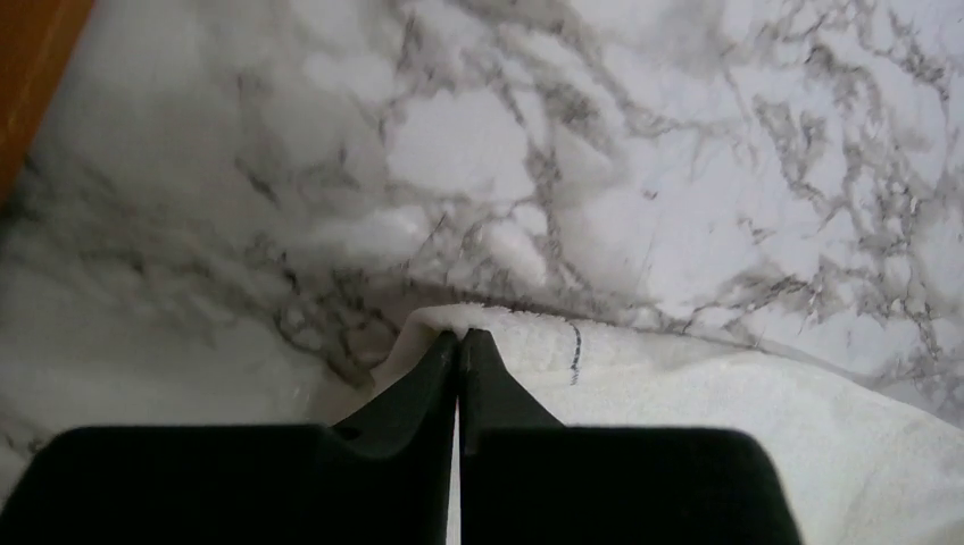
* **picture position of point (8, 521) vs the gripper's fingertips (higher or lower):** lower
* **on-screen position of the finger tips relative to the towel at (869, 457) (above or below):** above
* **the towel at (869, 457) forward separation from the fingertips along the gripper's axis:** 6 centimetres
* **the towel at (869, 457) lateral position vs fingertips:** 32 centimetres right
